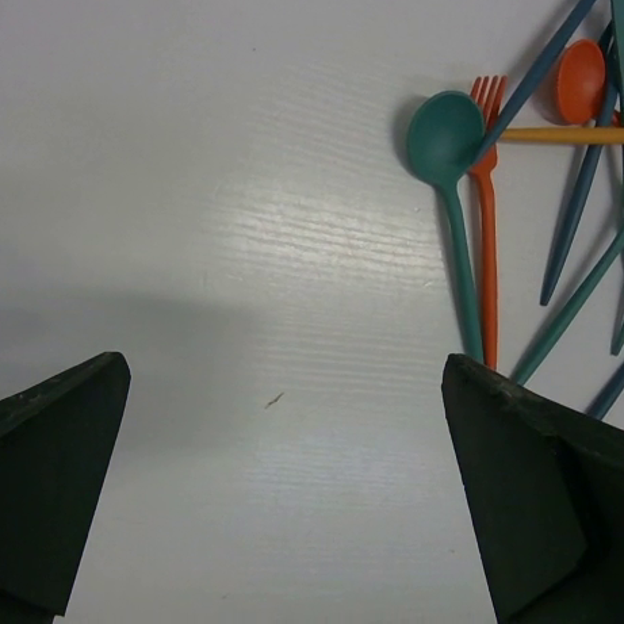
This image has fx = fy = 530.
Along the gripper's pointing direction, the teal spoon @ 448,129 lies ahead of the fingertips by 15 centimetres.
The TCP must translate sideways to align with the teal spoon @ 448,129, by 8 centimetres right.
